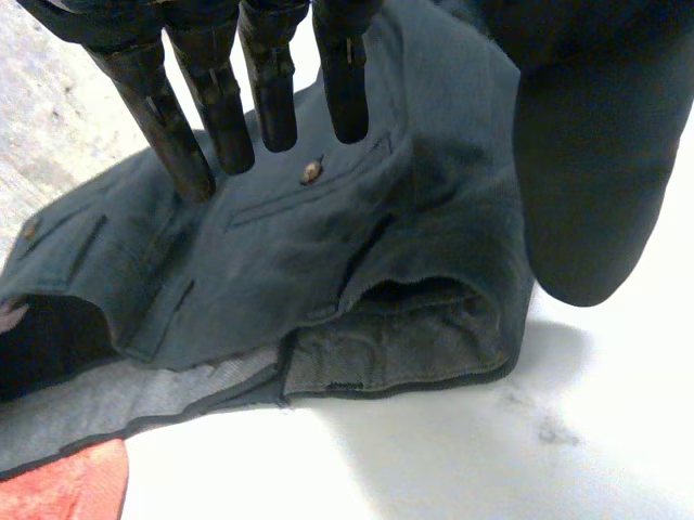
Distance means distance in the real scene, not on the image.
**Question:** Please estimate how far the point at x=1, y=196 lies from the point at x=51, y=168. Reply in plain English.
**Answer:** Best guess: 0.070 m.

**Question:** depth of the point at x=18, y=212
Reply in plain English.
**Answer:** The depth is 0.568 m.

**Question:** From this vantage point, how far off is the point at x=65, y=115? Reply in plain English.
**Answer:** It's roughly 0.595 m from the lens.

**Question:** Is the point at x=93, y=150 more than 1 m from where the picture was taken?
**Answer:** no

